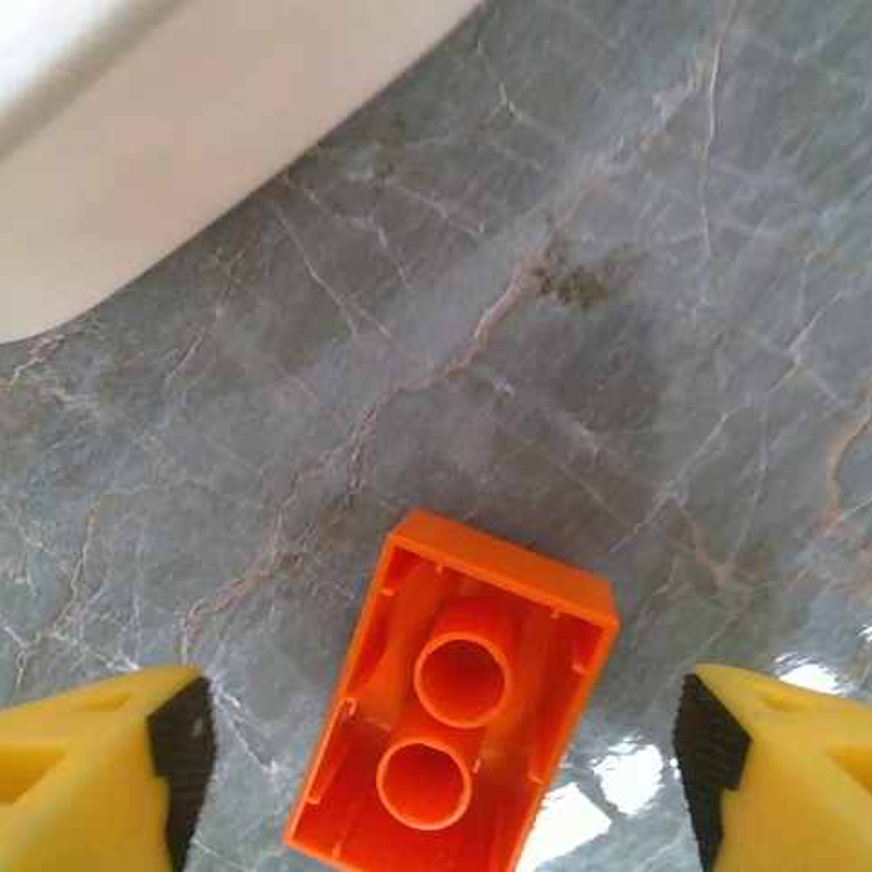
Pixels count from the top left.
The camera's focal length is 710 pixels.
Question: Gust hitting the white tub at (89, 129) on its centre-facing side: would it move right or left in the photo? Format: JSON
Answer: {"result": "left"}

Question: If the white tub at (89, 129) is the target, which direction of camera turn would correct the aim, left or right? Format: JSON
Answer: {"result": "left"}

